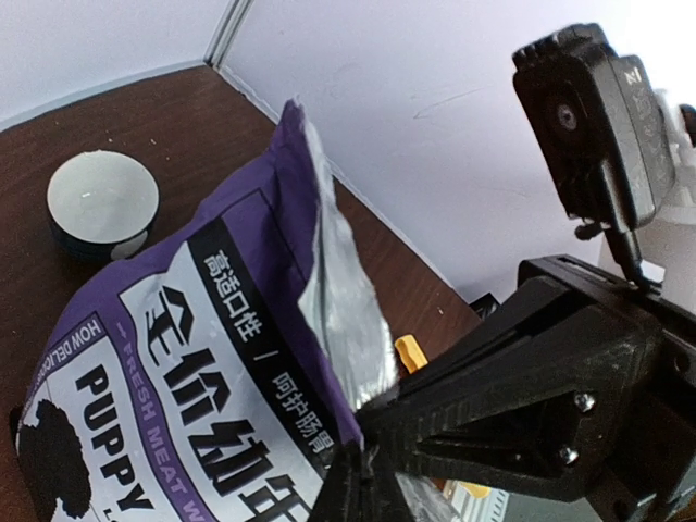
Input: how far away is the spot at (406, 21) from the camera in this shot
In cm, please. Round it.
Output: 46 cm.
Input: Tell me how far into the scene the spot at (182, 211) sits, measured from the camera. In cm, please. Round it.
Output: 39 cm.
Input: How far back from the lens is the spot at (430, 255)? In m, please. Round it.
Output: 0.67 m.
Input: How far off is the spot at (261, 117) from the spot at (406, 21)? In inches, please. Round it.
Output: 11 in.
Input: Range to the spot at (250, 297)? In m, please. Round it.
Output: 0.12 m.
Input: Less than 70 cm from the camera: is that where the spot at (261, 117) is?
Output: Yep.
